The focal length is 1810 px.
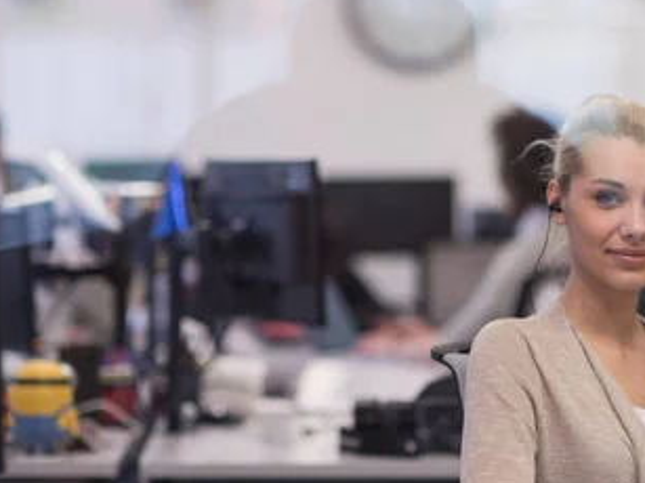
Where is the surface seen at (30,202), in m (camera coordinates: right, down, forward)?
(-0.70, -0.09, 4.42)

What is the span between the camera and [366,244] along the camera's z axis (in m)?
6.52

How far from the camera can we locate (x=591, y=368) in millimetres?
2415

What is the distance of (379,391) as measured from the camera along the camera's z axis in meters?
4.61

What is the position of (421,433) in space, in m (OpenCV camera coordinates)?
(0.20, 0.38, 3.59)

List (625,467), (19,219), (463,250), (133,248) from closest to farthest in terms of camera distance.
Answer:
(625,467) < (19,219) < (133,248) < (463,250)

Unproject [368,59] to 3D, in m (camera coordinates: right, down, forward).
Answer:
(0.19, -0.75, 7.40)

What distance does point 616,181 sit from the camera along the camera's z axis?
2433 mm

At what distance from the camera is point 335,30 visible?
7.39 m

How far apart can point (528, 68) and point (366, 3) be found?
28.2 inches

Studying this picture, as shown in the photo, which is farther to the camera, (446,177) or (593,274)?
(446,177)

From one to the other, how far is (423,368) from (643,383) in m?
2.68

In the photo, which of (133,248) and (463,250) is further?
(463,250)

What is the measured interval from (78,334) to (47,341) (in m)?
0.13

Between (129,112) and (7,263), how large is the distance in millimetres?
3804

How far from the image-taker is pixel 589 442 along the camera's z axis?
2368mm

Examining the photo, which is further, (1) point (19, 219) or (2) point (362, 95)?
(2) point (362, 95)

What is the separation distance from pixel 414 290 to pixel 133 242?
7.88 feet

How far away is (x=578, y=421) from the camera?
237cm

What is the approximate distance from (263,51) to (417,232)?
4.03 feet

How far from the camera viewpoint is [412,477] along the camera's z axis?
11.5 feet

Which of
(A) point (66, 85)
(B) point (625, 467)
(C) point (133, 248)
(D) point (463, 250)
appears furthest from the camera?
(A) point (66, 85)

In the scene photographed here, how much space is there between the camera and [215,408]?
14.0 ft
